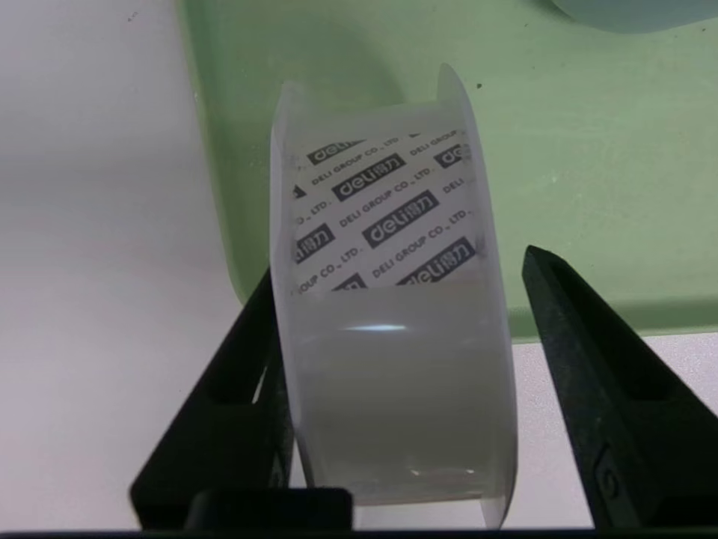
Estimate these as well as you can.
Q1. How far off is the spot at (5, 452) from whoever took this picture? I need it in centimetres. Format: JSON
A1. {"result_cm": 22.3}

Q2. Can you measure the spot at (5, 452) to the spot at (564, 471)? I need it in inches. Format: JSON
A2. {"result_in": 9.8}

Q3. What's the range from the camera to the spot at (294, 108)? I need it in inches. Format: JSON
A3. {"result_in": 6.4}

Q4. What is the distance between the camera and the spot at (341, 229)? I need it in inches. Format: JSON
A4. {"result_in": 3.2}

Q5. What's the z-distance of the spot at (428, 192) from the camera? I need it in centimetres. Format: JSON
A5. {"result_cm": 8.2}

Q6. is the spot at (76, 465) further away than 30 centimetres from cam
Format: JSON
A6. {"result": false}

